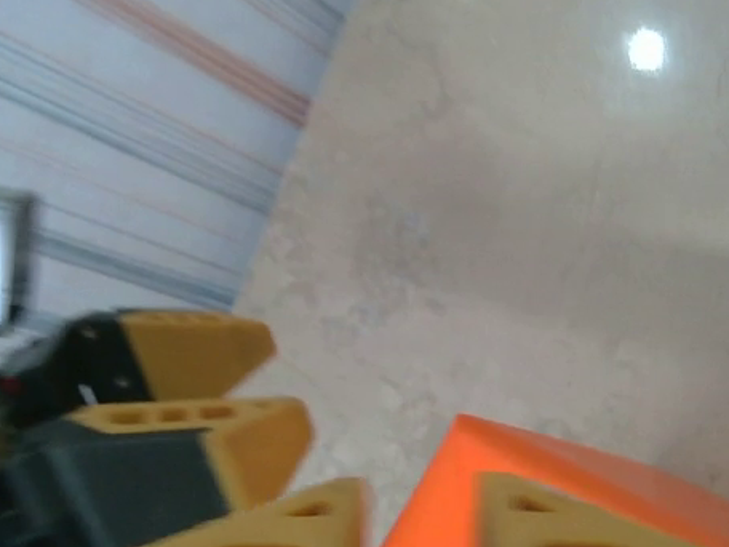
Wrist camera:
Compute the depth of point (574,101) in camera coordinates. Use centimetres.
The camera is 39.5 cm from point (574,101).
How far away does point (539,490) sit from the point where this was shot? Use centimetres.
8.4 cm.
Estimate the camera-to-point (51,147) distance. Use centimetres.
Depth: 58.0 cm.
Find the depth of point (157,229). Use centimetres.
Estimated at 64.5 cm.
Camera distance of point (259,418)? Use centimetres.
I'd estimate 18.1 cm.
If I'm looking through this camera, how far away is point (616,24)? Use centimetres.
About 38.9 cm.
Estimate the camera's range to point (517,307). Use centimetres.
Approximately 37.8 cm.
